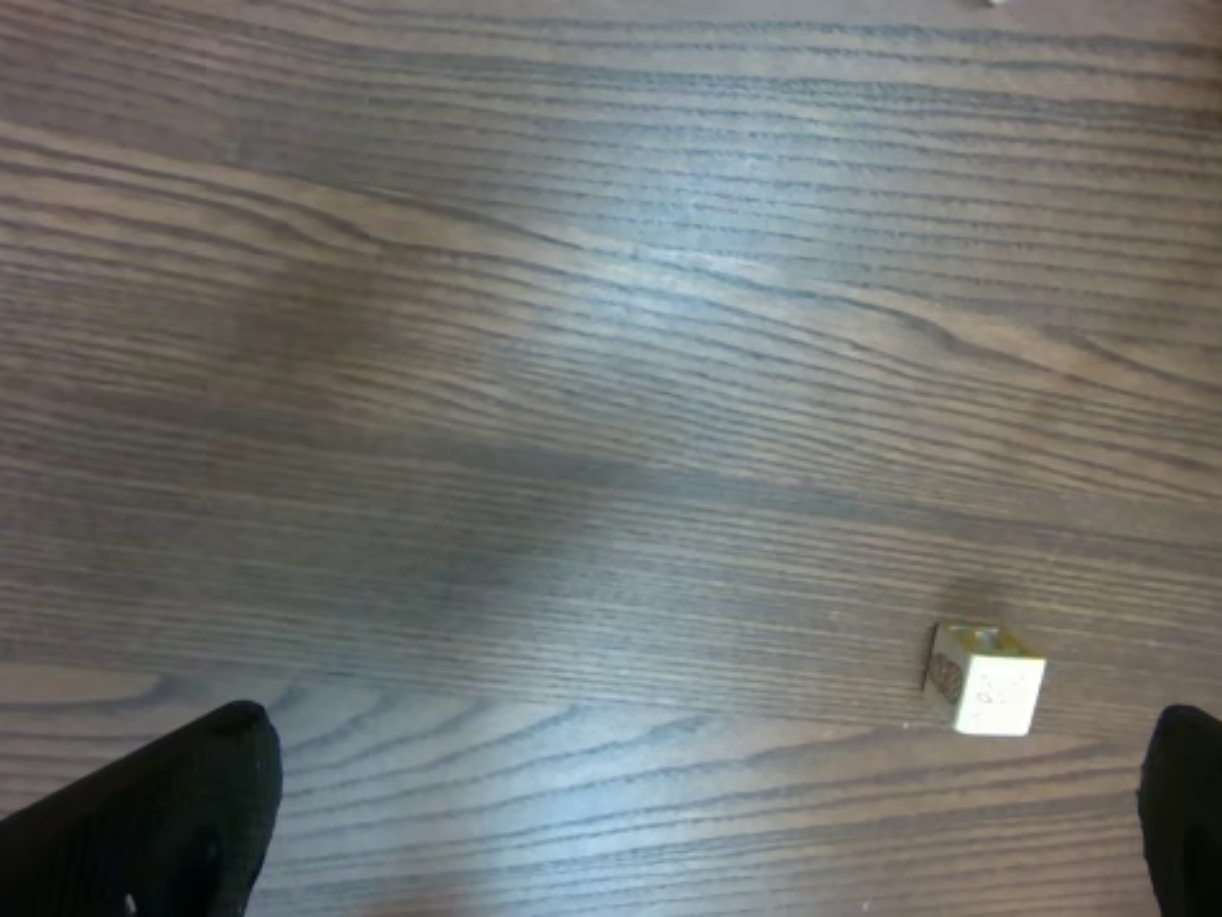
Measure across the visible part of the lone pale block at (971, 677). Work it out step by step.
True span ≈ 4.2 cm
Endpoints: (926, 669), (1039, 691)
Span in the image = √((1039 - 926)² + (691 - 669)²) = 115 px
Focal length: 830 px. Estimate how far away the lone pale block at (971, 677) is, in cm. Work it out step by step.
Distance from the camera = focal length · true span / span in the image = 830 · 4.2 / 115 = 30.3 cm
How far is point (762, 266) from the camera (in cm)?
27.6
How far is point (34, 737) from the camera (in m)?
0.261
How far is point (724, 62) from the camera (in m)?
0.260
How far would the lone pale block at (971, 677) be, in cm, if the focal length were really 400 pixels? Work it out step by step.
Distance from the camera = focal length · true span / span in the image = 400 · 4.2 / 115 = 14.6 cm
